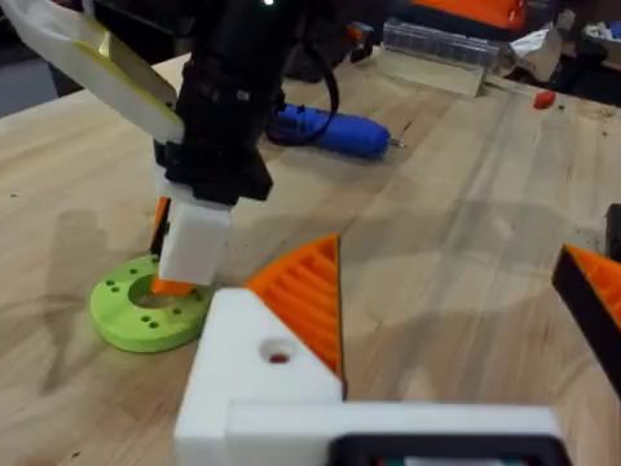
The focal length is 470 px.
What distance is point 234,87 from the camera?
0.274 meters

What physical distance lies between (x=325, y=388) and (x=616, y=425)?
0.307 meters

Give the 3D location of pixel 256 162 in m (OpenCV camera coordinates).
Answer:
(-0.034, -0.045, 0.307)

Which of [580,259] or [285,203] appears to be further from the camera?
[285,203]

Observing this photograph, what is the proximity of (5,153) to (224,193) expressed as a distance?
37.6 centimetres

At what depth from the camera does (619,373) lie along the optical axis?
0.149 metres

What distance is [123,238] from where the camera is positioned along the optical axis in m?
0.440

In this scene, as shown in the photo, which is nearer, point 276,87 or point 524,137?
point 276,87

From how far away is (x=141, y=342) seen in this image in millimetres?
331

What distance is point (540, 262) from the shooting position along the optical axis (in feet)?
1.498

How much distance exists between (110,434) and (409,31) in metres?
0.733

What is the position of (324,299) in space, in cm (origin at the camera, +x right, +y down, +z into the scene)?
(0.5, 2.3, 16.1)

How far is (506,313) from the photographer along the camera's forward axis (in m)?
0.396

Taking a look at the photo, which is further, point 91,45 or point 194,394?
point 91,45

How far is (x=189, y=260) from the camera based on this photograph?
321mm

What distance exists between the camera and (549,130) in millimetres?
721

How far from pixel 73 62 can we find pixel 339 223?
0.957 ft
